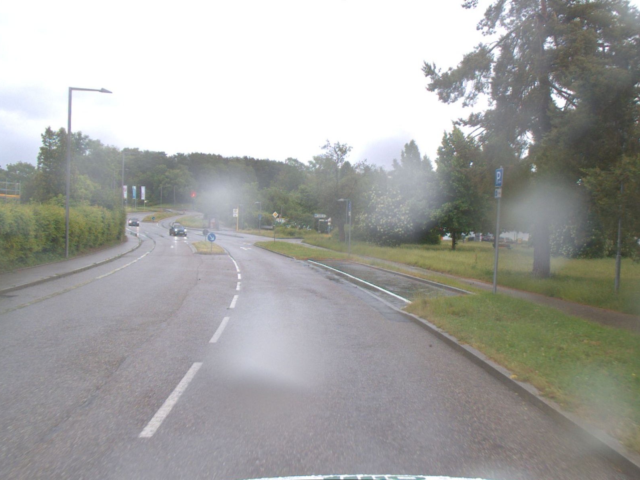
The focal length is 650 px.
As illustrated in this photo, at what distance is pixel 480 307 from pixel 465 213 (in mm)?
37791

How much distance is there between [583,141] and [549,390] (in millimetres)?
10125

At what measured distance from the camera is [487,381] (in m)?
6.89

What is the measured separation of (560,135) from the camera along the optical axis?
15.6 m

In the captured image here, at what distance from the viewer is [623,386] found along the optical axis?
6271 mm

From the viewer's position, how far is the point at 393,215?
4984 cm

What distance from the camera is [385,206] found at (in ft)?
161

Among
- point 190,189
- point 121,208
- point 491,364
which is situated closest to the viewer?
point 491,364

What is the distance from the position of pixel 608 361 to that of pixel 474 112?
17608 mm

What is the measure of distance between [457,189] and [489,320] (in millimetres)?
38665

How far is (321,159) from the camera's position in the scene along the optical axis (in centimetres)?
5999

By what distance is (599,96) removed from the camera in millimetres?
14337

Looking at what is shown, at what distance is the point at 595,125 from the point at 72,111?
26173 millimetres

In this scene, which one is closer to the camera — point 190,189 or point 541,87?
point 541,87

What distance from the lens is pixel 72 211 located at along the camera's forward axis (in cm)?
3517

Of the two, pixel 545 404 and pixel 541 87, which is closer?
pixel 545 404

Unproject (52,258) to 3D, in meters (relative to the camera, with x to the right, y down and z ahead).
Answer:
(-12.22, 0.80, 29.96)

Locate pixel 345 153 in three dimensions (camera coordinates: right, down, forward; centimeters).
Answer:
(240, -765, 6004)

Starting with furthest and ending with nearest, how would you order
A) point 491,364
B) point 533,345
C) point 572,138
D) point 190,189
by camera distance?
point 190,189 > point 572,138 > point 533,345 > point 491,364

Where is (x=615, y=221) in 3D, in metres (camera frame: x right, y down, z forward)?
(7.63, -0.44, 16.44)

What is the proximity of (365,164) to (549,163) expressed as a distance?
41769mm

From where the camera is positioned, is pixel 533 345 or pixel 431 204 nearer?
pixel 533 345

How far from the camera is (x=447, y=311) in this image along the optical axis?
39.2 ft
